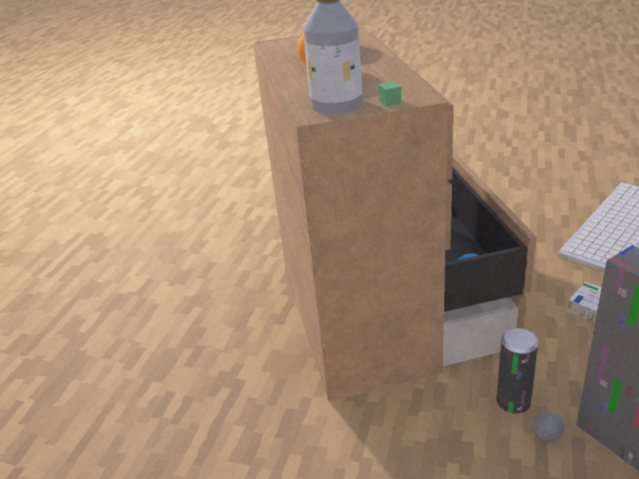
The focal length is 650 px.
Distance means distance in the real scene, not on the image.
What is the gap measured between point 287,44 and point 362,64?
0.177m

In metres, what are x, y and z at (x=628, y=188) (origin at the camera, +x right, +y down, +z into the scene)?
(0.726, -0.120, 1.496)

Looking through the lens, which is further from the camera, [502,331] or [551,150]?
[551,150]

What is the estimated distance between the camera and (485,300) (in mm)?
1028

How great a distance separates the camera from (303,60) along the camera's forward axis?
951 mm

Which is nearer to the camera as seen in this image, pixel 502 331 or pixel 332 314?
pixel 332 314

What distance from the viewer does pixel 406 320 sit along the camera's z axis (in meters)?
0.998

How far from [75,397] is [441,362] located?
61.2cm

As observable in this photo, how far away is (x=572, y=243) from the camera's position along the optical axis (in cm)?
132.5

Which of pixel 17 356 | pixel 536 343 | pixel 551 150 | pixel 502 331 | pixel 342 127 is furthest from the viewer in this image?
pixel 551 150

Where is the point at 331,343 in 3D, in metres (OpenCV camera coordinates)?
(0.018, 0.157, 0.987)

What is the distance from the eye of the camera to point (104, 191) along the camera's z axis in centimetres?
174.3

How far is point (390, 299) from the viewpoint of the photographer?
969 millimetres

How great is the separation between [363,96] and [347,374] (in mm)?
437

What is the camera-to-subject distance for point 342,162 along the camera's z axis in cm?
83.2

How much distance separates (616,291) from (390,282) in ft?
1.015

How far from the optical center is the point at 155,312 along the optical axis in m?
1.290
